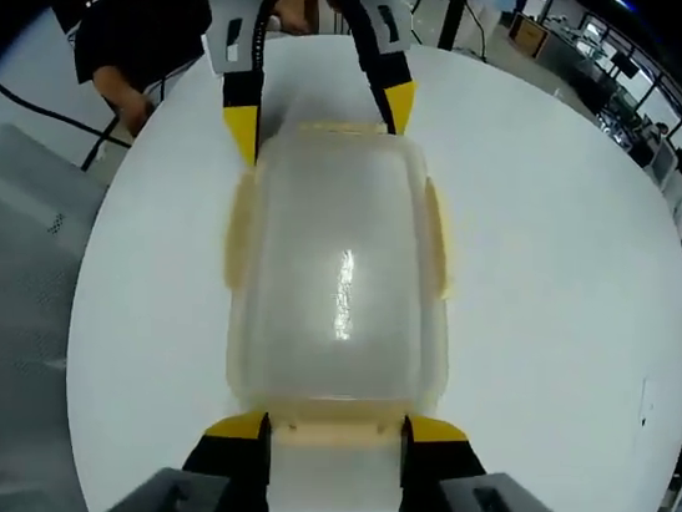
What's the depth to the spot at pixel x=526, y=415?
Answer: about 11.3 cm
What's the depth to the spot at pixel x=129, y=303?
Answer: about 13.1 cm
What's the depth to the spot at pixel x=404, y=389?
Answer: about 11.9 cm
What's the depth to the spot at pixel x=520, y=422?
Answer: about 11.1 cm
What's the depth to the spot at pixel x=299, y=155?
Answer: about 17.4 cm
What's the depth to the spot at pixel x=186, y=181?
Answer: about 16.7 cm
